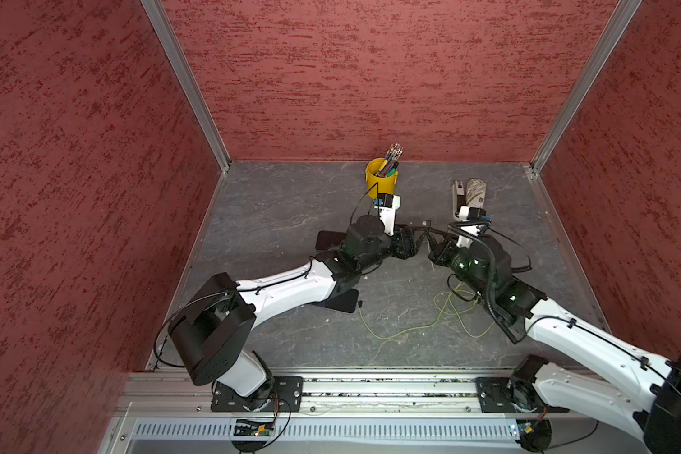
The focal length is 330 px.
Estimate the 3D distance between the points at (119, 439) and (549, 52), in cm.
143.4
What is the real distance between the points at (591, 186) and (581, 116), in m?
0.225
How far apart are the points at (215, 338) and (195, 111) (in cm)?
85.6
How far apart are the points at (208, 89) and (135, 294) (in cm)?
62.7
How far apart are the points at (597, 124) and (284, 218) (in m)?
1.002
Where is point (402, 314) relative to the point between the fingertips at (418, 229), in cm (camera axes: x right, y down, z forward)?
-3.0, 23.7, 7.9
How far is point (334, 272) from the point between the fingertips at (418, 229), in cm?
27.4
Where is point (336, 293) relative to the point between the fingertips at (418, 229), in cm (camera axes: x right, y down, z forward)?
-18.4, 10.2, -17.6
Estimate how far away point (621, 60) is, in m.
0.870
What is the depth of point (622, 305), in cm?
86.5
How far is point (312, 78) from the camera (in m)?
0.990
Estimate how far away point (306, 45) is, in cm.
91.7
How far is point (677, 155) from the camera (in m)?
0.714
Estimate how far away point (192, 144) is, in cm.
106.2
